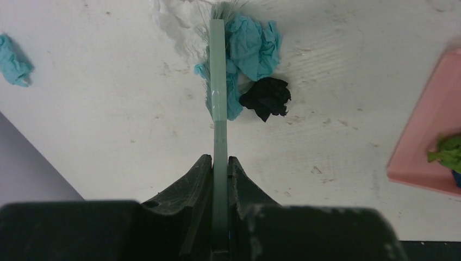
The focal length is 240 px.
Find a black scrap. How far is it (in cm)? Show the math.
Location: (266, 98)
Edge pixels: (257, 114), (282, 80)
Span in the image = √((282 - 257)² + (114 - 80)²) = 42 px
True span ≈ 4.3 cm
Depth = focal length × true span / span in the image = 240 × 4.3 / 42 = 24.6 cm
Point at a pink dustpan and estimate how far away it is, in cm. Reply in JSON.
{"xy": [436, 117], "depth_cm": 22.3}
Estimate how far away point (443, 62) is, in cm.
19.7
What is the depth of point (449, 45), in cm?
18.9
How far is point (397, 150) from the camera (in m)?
0.253
